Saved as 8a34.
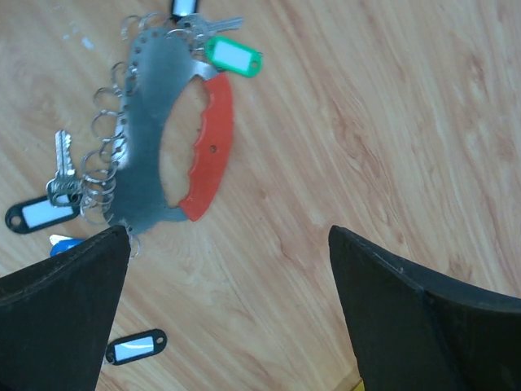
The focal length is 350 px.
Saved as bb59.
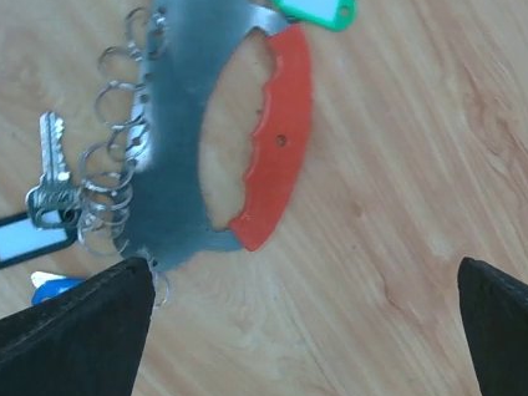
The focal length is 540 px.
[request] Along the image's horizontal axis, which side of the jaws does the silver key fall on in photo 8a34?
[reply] left
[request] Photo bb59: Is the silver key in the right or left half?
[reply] left
